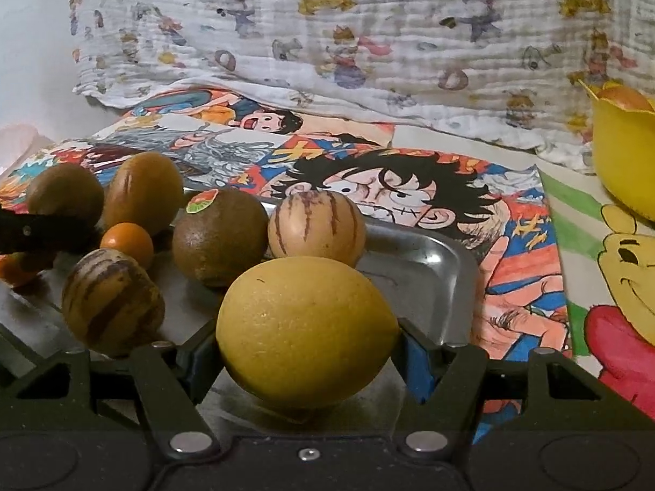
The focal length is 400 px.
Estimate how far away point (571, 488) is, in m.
0.039
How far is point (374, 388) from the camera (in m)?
0.159
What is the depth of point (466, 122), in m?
0.447
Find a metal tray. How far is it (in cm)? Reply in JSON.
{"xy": [426, 275], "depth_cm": 23.0}
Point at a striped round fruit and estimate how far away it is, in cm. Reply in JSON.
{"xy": [112, 306], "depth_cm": 15.0}
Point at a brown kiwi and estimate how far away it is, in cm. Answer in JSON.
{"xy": [220, 236], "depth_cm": 20.8}
